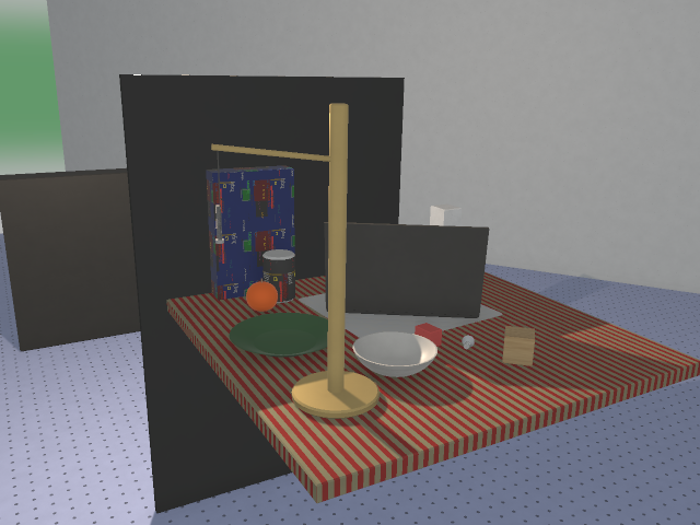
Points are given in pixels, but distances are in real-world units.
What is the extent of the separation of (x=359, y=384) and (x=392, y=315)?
36.1cm

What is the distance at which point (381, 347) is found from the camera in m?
1.21

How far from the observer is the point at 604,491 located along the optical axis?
2092 millimetres

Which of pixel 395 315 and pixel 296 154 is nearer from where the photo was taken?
pixel 296 154

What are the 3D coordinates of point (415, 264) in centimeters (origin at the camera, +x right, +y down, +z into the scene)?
(13.7, 0.3, 135.7)

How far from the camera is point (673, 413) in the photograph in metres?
2.58

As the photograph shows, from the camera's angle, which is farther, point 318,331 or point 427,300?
point 427,300

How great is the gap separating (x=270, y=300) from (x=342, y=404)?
0.45m

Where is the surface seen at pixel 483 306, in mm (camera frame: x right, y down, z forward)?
(308, 102, 1480)

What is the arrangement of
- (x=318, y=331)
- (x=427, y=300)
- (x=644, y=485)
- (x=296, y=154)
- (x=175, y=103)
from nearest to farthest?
(x=296, y=154) → (x=318, y=331) → (x=427, y=300) → (x=175, y=103) → (x=644, y=485)

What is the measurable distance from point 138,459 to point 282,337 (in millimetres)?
1229

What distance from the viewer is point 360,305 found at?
1414mm

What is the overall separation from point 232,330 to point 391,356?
31.6 cm

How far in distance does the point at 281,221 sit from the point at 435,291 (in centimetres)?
40.0

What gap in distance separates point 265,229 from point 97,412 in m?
1.45

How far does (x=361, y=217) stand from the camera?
203.2cm

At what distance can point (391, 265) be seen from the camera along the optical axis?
1.36 meters

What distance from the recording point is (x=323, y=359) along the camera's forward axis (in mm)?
1198

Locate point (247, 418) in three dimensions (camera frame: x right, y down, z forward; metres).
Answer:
(-0.321, 0.490, 2.021)

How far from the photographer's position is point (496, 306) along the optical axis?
1482 millimetres

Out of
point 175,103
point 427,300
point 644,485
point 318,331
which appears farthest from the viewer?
point 644,485

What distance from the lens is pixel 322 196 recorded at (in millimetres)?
1945

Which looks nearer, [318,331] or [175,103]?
[318,331]
